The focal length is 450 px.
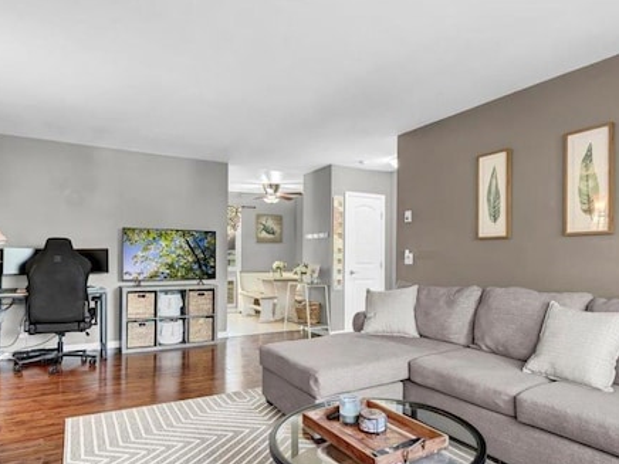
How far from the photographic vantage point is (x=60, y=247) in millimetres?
4593

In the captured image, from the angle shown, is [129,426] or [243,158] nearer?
[129,426]

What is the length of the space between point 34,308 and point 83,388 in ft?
3.38

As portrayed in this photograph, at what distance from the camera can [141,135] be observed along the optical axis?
16.5ft

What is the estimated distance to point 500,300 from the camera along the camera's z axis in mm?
3012

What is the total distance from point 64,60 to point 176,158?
2913 mm

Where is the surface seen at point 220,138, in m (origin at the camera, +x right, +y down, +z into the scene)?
(-0.95, -1.01, 5.04)

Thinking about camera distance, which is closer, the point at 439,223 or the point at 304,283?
the point at 439,223

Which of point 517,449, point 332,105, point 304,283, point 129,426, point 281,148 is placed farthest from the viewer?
point 304,283

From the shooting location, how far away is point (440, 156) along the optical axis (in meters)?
4.16

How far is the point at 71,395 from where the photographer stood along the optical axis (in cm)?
377

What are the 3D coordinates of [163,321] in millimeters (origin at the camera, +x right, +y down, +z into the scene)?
(-1732, 1082, 5537)

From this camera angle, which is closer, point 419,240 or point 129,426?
point 129,426

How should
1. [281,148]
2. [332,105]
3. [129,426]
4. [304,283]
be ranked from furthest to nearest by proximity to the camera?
1. [304,283]
2. [281,148]
3. [332,105]
4. [129,426]

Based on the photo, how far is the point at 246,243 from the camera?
960cm

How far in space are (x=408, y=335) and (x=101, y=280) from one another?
384 cm

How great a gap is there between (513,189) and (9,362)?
5241 millimetres

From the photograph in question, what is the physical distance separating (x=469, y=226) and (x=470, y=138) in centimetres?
76

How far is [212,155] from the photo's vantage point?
590 centimetres

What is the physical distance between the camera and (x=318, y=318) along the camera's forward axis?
662 cm

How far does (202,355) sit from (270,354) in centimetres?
220

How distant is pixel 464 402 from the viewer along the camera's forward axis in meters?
2.46

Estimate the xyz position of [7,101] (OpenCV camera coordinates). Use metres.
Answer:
(-2.49, -1.08, 4.01)
